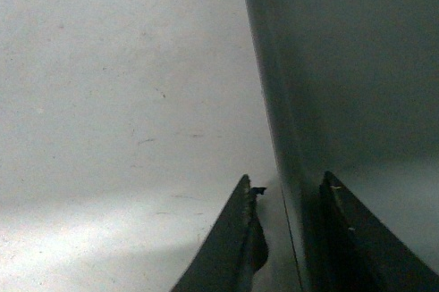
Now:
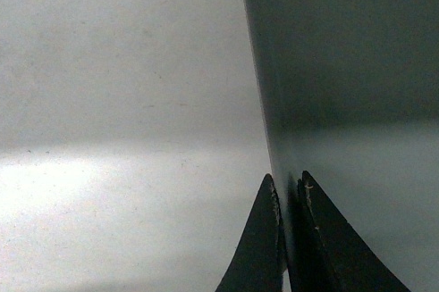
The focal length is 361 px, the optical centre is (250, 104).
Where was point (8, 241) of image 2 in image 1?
out of view
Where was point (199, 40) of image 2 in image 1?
[220, 39]
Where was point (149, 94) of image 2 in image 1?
[148, 121]
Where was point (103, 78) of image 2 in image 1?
[81, 101]
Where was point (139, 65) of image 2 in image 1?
[135, 80]
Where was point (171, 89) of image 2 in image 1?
[180, 113]
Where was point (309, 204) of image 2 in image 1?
on the gripper
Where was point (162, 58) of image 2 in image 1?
[167, 67]
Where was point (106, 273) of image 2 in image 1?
out of view
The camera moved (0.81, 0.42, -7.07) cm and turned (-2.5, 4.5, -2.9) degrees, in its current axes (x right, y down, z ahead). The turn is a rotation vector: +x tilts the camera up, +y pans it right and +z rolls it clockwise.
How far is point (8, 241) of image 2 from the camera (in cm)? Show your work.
In image 1: out of view, so can't triangulate
Depth ≈ 15.0 cm
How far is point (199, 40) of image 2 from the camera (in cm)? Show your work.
In image 1: (220, 39)
Lens distortion: small
Without the rotation = (220, 39) rotated by (2.5, -4.5, 2.9) degrees = (195, 20)
Shift in y = 20 - 40 = -20 px
Pixels from centre = 20 - 104 = -84 px
Depth = (focal length × move down - pixels from centre × move ahead) / shift = (361 × 0.42 - (-84) × (-7.07)) / (-20) = (151.62 - 593.88) / (-20) = -442.26 / (-20) = 22.1 cm
